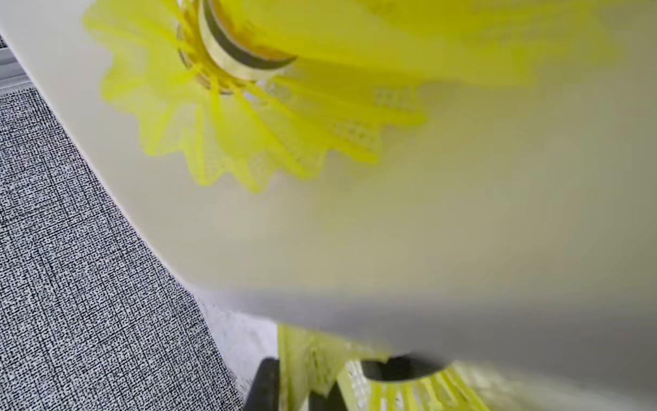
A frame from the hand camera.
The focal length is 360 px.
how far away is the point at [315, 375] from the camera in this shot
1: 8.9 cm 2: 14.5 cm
1

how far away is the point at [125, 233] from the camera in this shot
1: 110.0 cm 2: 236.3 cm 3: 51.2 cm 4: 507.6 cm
3

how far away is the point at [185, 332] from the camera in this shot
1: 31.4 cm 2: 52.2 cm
2

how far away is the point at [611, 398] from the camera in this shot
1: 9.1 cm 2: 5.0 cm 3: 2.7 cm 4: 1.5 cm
1

